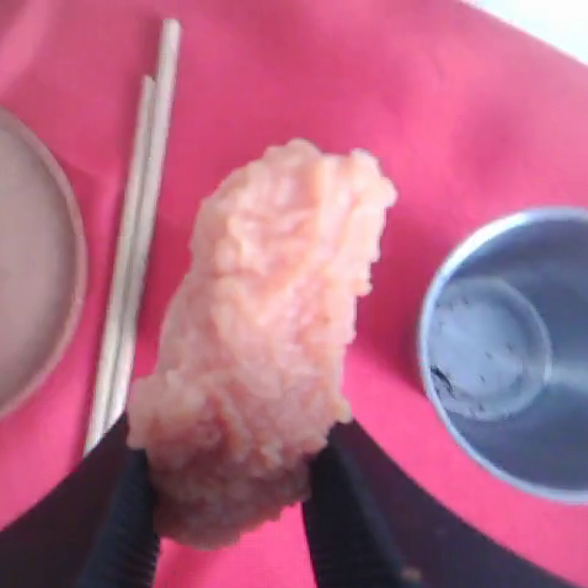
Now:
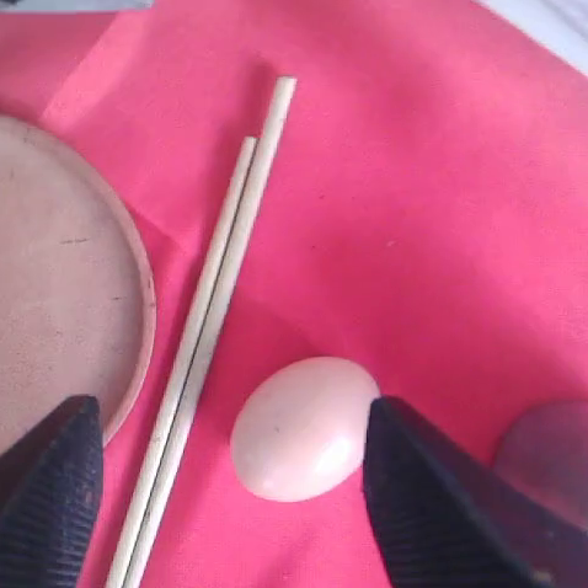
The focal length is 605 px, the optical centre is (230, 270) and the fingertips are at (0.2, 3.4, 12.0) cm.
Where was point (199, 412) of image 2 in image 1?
[140, 331]
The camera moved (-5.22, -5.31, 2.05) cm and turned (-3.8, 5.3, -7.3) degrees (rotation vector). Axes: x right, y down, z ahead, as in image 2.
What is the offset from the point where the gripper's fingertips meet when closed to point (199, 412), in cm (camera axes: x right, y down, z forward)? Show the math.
Same point in image 1: (140, 331)
Lens distortion: small
Without the rotation = (140, 331) rotated by (3.8, -5.3, 7.3) degrees = (78, 276)
Disparity in y = 276 − 412 = -136 px
Pixels from centre = 276 − 270 = 6 px
Depth = (focal length × move down − pixels from centre × move ahead) ÷ disparity = (605 × (-5.31) − 6 × 2.05) ÷ (-136) = (-3212.55 − 12.3) ÷ (-136) = -3224.85 ÷ (-136) = 23.7 cm
Right of the camera = (x − centre x) × depth ÷ focal length = (199 − 230) × 23.7 ÷ 605 = -1.2 cm
Down from the camera = (y − centre y) × depth ÷ focal length = (412 − 270) × 23.7 ÷ 605 = 5.6 cm
From the fingertips = (right, down, depth) − fingertips = (-1.2, 5.6, 23.7) − (0.2, 3.4, 12.0) = (-1.4, 2.2, 11.7) cm
Between the fingers? no
